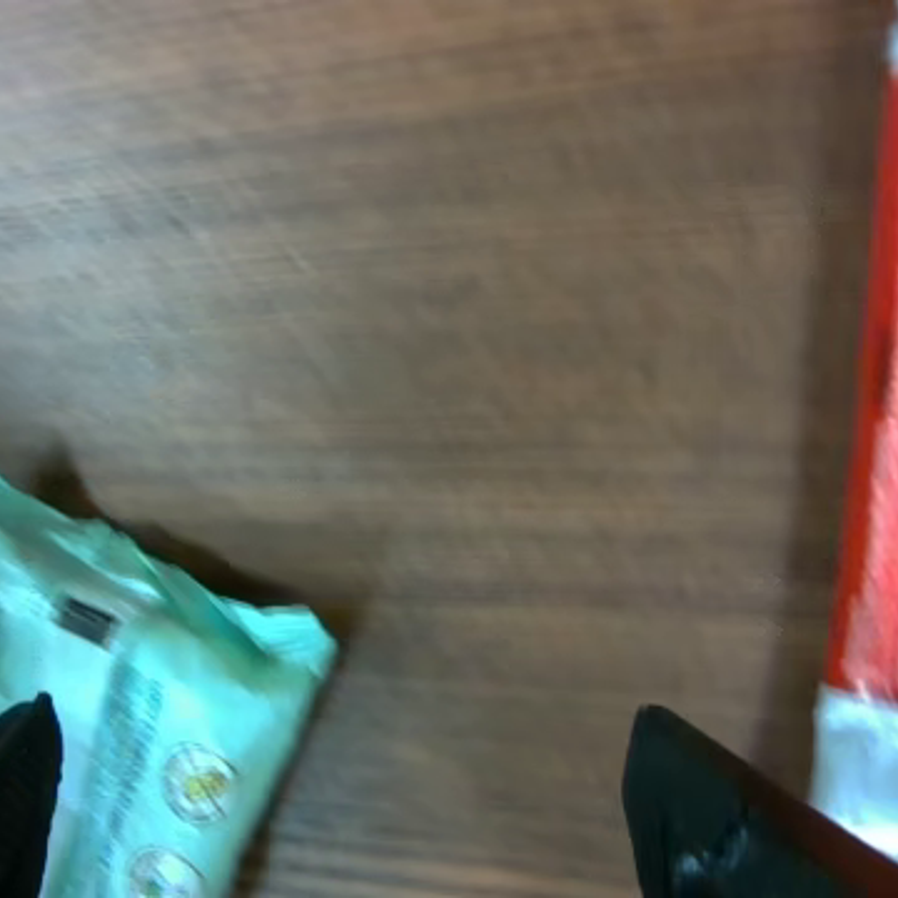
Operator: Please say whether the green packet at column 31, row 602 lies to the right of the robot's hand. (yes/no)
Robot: No
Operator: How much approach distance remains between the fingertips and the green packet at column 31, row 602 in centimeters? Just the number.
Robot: 3.6
